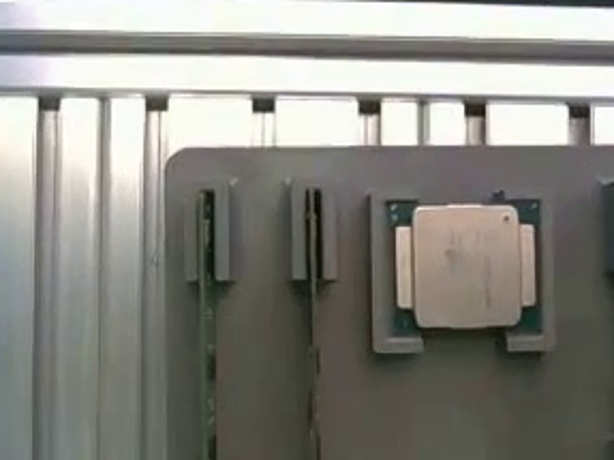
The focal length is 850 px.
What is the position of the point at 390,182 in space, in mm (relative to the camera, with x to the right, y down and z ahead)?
(30, -17, 310)

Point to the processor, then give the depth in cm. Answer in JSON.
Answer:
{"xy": [465, 268], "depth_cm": 29.5}

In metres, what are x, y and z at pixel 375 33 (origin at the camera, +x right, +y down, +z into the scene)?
(0.026, -0.074, 0.323)

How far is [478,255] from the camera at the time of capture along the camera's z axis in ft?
0.970

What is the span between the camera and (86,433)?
303 millimetres

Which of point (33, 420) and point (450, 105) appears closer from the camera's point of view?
point (33, 420)

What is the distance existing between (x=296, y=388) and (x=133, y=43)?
0.469 feet

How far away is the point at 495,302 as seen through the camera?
295mm

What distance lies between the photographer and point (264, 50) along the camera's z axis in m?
0.324

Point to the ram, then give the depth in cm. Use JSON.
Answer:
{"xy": [315, 384], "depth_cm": 29.7}

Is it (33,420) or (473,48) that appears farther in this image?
(473,48)

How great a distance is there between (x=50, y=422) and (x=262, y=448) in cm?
7.9

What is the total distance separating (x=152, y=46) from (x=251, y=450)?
0.155m

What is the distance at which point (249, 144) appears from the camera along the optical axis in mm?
316

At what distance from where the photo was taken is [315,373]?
0.298 meters

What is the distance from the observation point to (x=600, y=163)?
31.8 centimetres

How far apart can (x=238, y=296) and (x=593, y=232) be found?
133 millimetres

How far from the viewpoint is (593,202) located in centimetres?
31.5
